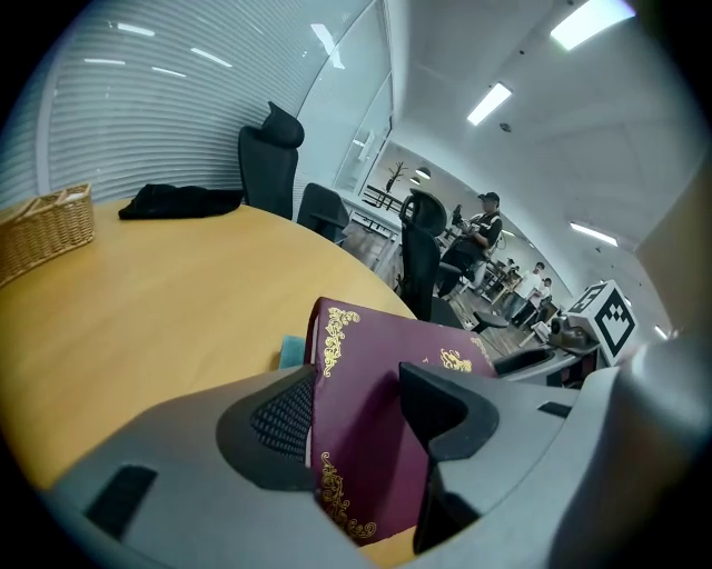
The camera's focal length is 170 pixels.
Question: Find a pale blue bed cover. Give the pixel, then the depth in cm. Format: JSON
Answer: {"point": null, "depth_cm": null}

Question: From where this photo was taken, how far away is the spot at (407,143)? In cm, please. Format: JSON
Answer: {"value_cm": 292.5}

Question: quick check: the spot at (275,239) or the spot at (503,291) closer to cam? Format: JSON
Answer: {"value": "spot at (275,239)"}

